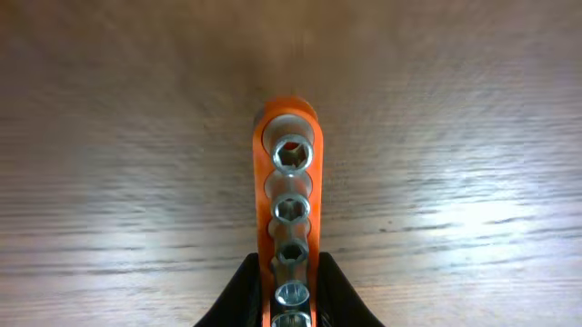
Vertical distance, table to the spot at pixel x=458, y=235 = 0 centimeters
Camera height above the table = 9 centimeters
